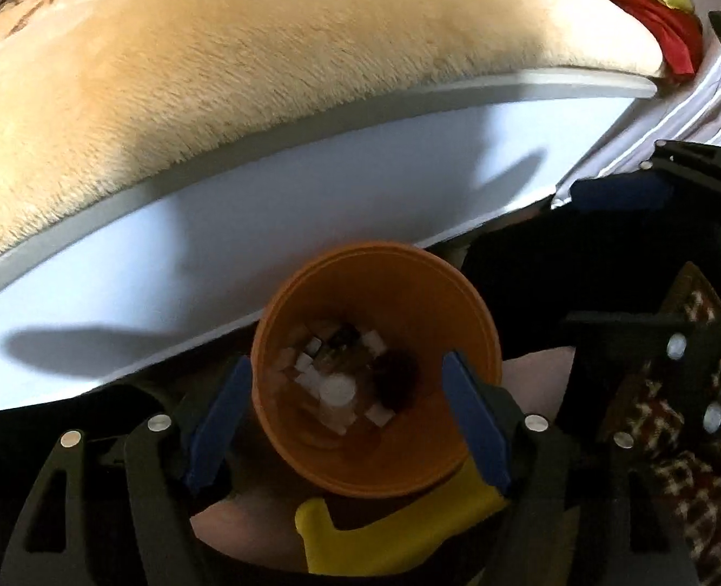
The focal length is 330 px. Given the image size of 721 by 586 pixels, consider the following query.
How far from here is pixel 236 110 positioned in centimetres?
10.5

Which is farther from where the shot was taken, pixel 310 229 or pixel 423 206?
pixel 423 206

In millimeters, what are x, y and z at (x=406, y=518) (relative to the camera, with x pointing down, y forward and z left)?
(235, 286, -49)

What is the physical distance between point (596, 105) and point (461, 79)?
32.1 cm

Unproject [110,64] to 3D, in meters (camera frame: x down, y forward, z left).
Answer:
(-0.078, 0.070, 0.087)

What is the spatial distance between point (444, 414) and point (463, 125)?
322mm

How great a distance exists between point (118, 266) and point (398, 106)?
20.9 cm

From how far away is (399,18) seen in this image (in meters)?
0.10

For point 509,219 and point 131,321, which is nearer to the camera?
point 131,321

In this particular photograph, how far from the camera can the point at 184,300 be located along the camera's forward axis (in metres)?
0.30

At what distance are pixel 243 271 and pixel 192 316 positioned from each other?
100 millimetres

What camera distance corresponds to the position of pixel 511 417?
7.9cm

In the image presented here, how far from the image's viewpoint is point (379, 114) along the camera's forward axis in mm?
152

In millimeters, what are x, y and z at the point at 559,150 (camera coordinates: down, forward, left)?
(-207, 398, -298)

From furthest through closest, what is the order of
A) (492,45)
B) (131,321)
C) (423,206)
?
(423,206), (131,321), (492,45)

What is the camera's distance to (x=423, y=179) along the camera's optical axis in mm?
302

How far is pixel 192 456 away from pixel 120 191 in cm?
10.4

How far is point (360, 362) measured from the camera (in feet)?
1.71

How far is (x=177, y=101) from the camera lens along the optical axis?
0.294 ft

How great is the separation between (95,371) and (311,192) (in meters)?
0.39

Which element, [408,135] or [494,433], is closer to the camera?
[494,433]

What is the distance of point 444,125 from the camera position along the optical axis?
0.23m

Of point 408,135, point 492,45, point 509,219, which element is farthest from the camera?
point 509,219
